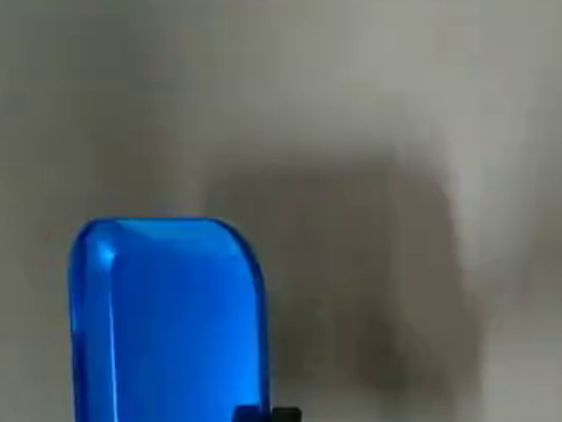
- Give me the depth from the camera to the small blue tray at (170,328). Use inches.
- about 6.9 inches
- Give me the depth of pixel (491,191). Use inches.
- about 6.6 inches
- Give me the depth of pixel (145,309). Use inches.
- about 7.0 inches
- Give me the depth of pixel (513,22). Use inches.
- about 6.2 inches
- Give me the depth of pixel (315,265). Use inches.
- about 8.1 inches
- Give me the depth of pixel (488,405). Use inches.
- about 7.2 inches
